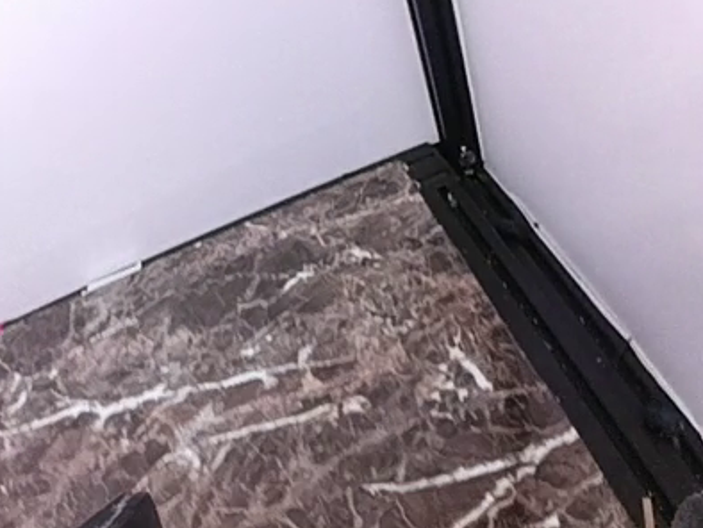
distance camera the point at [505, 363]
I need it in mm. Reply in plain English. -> In camera coordinates, the point at [505, 363] has a depth of 352 mm.
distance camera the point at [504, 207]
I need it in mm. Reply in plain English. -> In camera coordinates, the point at [504, 207] has a depth of 485 mm.
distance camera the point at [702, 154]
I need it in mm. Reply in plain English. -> In camera coordinates, the point at [702, 154] has a depth of 230 mm.
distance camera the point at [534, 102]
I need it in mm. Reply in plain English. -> In camera coordinates, the point at [534, 102] has a depth of 390 mm.
